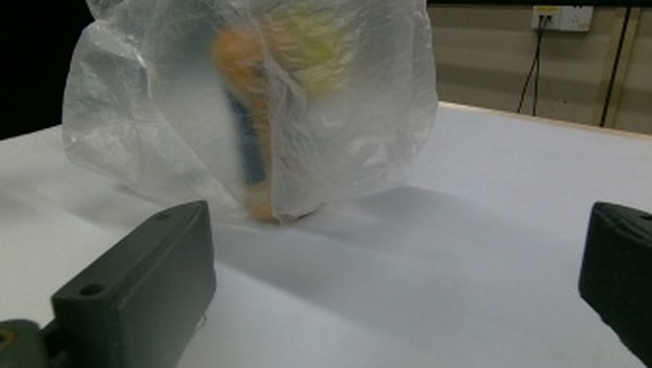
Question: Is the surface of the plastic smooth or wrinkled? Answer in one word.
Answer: Wrinkled

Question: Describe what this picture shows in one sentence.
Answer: A cloudy, see-through plastic bag holding something orange, dark blue and yellow is above a white table, with two dark gripper fingers in the foreground and a wall outlet in the background.

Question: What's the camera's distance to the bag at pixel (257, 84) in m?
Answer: 0.271 meters

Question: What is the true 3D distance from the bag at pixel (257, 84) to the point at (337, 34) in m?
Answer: 0.059 meters

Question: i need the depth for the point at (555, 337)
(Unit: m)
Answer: 0.205 meters

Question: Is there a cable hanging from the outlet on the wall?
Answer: Yes, a dark cable hangs down from the wall outlet.

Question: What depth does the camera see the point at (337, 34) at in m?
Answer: 0.254 meters

